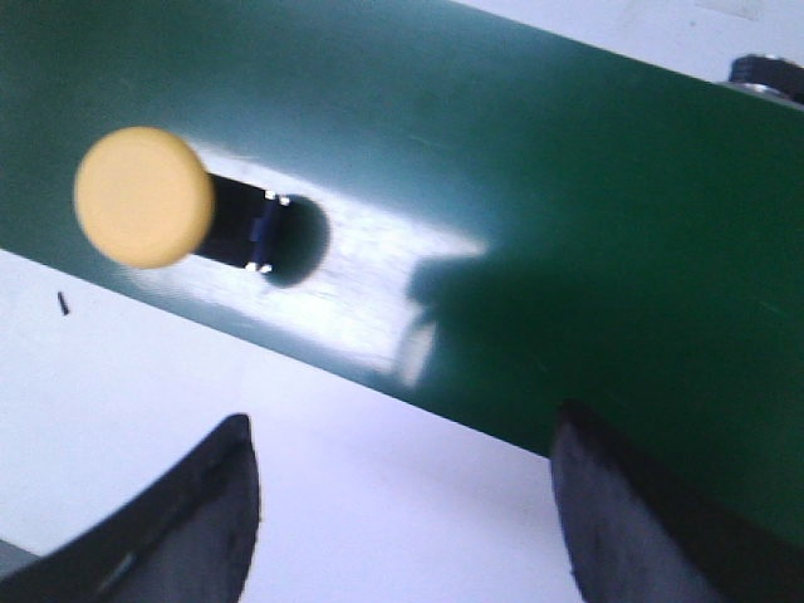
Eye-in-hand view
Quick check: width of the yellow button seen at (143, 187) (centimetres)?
approx. 3.6 centimetres
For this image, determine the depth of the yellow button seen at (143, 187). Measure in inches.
approx. 6.2 inches
